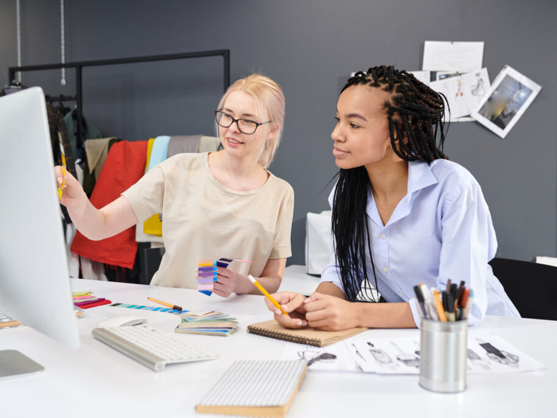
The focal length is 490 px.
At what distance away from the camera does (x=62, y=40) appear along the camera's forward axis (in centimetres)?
322

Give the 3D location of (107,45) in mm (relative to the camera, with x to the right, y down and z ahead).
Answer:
(-1086, -1038, 3119)

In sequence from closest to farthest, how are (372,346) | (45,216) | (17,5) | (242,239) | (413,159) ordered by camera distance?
(45,216)
(372,346)
(413,159)
(242,239)
(17,5)

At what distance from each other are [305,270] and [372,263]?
1311 millimetres

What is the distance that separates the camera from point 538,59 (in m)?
2.36

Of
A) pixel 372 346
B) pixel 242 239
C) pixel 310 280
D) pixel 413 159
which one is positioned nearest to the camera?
pixel 372 346

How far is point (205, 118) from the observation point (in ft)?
9.57

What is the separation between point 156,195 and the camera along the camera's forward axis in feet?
5.27

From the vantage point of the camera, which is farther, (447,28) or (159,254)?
(447,28)

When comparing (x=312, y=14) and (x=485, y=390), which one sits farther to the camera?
(x=312, y=14)

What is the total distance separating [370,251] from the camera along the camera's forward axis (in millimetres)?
1249

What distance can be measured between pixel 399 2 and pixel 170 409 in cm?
244

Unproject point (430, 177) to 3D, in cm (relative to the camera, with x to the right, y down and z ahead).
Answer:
(36, -7, 114)

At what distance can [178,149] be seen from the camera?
2.56 m

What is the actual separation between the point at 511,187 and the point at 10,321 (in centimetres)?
225

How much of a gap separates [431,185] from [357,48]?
65.4 inches

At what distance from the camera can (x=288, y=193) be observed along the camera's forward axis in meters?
1.69

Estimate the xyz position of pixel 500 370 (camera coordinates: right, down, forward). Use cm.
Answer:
(35, 26, 77)

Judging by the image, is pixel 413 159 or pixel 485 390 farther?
pixel 413 159

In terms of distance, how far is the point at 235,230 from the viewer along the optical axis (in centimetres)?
159

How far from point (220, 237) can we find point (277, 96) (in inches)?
20.2

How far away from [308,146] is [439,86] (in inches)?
29.3

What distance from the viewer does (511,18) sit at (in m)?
2.38
